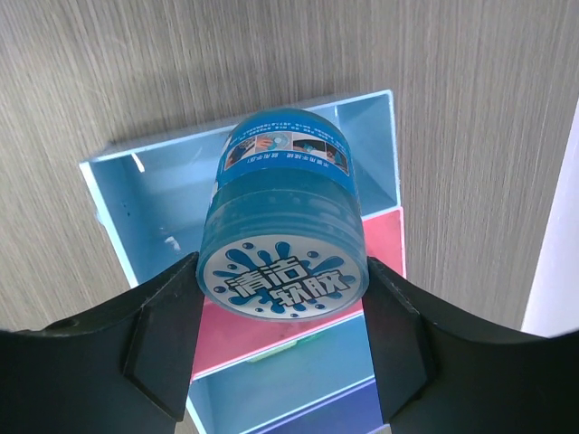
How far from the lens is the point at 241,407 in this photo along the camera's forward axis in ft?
0.92

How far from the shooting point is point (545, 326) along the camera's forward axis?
1.478 feet

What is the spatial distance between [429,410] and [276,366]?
25.6cm

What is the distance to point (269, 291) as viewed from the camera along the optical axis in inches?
5.06

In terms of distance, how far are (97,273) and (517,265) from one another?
1.457 ft

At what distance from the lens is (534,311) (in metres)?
0.46

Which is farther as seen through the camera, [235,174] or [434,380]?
[235,174]

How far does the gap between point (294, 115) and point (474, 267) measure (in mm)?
336

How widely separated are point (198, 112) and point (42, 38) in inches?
3.65

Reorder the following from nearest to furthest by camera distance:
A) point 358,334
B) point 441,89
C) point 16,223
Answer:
point 16,223 → point 441,89 → point 358,334

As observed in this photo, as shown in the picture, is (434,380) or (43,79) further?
(43,79)

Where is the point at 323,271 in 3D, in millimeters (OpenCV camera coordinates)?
(11, 19, 120)

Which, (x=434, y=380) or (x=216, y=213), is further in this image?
(x=216, y=213)

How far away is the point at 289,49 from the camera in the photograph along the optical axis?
0.24 metres

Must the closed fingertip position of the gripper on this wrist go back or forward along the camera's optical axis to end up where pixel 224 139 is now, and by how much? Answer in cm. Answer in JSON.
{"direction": "forward", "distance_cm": 10.0}

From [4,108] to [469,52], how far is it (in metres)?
0.33

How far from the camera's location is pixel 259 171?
0.13 meters

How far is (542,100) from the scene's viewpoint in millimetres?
336

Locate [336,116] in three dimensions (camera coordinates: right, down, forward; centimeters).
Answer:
(3.5, -7.7, 27.2)

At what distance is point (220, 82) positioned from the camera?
23.6 centimetres

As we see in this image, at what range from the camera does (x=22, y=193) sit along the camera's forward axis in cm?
22.1

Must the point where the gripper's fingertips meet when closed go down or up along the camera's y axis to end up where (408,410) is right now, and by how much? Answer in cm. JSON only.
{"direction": "down", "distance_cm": 3.0}

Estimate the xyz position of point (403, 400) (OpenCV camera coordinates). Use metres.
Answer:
(0.029, 0.048, 0.092)

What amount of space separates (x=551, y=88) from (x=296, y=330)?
1.079 ft

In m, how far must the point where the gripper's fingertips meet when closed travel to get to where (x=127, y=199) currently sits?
0.12

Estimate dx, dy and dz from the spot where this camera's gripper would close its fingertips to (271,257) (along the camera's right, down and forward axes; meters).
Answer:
(-0.003, -0.005, -0.034)

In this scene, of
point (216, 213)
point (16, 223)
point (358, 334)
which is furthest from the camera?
point (358, 334)
